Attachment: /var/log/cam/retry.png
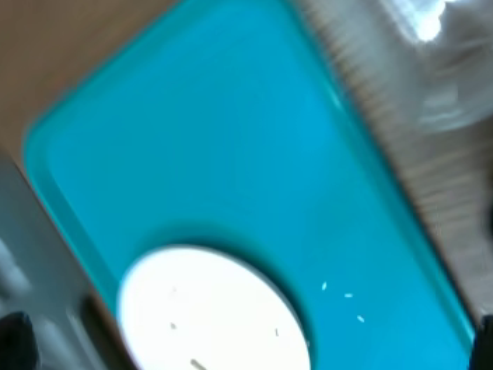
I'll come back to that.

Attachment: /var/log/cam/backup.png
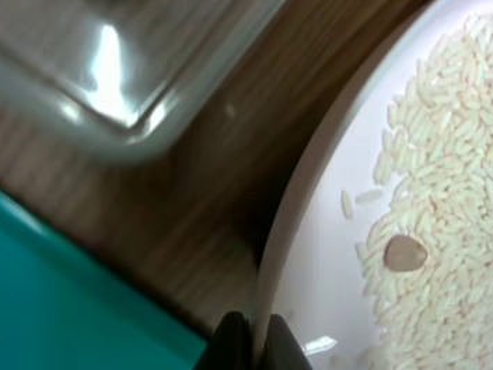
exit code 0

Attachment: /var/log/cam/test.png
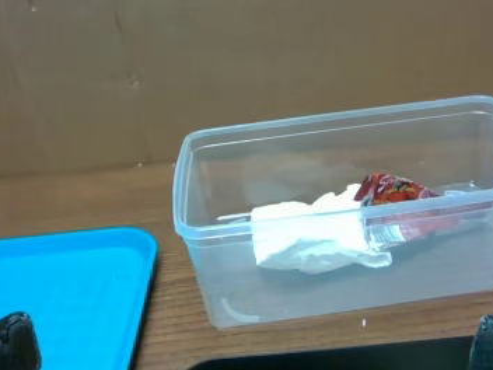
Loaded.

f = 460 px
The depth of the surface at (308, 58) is 57.7 cm.
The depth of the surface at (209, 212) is 48.8 cm.
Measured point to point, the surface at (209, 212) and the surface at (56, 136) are 28.4 cm apart.
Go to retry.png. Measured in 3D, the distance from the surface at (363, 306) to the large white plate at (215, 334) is 14.4 cm.
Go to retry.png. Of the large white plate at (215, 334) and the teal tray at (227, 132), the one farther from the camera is the large white plate.
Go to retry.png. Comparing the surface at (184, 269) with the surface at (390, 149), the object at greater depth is the surface at (184, 269).
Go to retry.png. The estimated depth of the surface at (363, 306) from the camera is 36.3 cm.
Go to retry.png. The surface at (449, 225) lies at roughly 31.6 cm from the camera.
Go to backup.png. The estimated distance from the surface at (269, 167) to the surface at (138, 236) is 7.5 cm.
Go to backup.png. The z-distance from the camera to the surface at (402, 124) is 11.7 cm.
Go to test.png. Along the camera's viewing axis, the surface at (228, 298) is 33.1 cm out.
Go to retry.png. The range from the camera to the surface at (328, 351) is 39.2 cm.
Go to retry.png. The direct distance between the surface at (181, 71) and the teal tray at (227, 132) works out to 6.0 cm.
